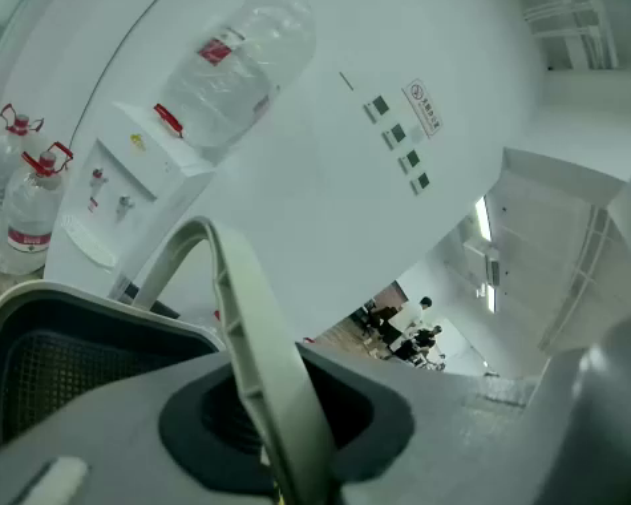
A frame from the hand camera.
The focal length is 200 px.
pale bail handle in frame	yes
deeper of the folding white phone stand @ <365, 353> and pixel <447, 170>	not in this picture
